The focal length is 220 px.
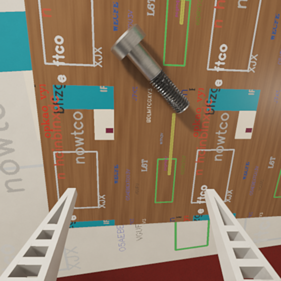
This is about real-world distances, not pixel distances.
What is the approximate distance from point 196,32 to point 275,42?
0.328ft

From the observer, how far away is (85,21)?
228 mm

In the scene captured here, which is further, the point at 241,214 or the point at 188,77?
the point at 241,214

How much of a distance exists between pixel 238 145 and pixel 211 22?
0.161 metres

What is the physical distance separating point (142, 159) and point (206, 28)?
0.572 ft

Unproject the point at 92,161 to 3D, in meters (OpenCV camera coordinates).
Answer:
(-0.062, 0.028, 0.279)

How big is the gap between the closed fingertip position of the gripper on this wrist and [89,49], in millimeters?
176

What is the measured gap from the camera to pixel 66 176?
0.920ft

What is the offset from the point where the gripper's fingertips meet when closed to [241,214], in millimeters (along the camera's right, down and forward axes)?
(157, 83, 200)

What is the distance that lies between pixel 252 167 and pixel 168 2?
24.3 centimetres

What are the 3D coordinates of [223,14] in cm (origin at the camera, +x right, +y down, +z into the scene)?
(9.4, -14.2, 24.3)

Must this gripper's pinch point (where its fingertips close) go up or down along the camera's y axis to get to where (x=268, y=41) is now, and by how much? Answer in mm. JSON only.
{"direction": "up", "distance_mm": 151}

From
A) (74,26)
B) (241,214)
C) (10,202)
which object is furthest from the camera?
(241,214)

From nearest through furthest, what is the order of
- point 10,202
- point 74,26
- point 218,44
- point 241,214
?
point 74,26
point 218,44
point 10,202
point 241,214

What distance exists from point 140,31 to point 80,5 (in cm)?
7.2

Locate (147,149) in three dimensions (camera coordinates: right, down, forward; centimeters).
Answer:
(0.9, 1.2, 28.3)

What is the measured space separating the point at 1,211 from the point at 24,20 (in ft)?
0.777

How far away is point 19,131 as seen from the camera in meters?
0.256

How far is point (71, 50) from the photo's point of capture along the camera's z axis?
23.5cm

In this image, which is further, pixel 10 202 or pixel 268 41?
pixel 10 202

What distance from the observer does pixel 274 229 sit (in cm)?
35.5

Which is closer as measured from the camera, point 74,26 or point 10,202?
point 74,26

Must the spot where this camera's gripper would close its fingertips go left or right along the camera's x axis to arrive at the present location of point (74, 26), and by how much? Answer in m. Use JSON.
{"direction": "left", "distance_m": 0.070}

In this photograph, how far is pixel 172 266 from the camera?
57.77 inches

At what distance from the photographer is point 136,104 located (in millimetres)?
262

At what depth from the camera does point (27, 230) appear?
299 millimetres

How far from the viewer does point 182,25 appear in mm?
241
